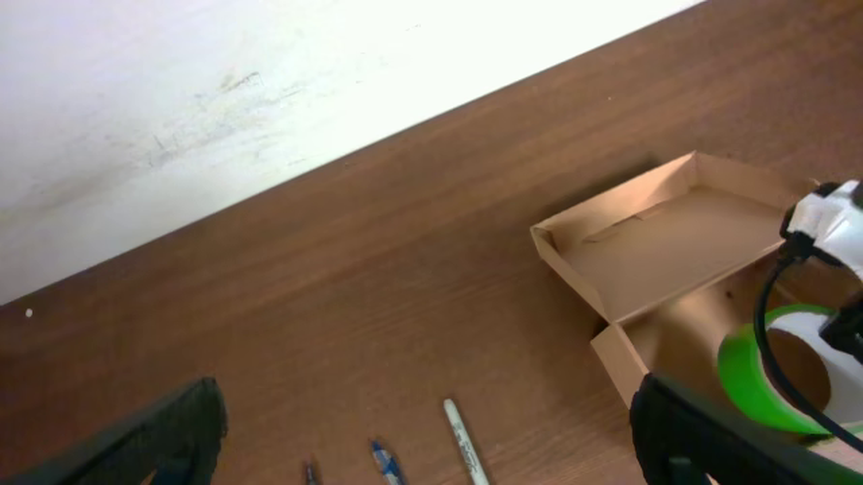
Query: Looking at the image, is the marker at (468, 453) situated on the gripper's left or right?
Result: right
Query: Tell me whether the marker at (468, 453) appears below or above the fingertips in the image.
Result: below
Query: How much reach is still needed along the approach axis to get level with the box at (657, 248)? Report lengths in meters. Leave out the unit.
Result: 0.296
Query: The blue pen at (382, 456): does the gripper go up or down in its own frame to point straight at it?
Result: down
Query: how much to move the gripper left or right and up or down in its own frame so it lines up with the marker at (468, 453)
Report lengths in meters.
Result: right: 0.035, down: 0.298
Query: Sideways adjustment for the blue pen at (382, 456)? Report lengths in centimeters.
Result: left: 5.0
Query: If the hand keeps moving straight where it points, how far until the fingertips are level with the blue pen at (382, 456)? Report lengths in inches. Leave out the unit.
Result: 8.9
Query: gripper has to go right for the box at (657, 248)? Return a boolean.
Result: true
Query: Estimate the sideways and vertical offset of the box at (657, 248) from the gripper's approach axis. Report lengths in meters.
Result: right: 0.211, down: 0.113
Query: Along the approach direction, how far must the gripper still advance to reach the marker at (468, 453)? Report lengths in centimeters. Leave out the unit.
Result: 22.0
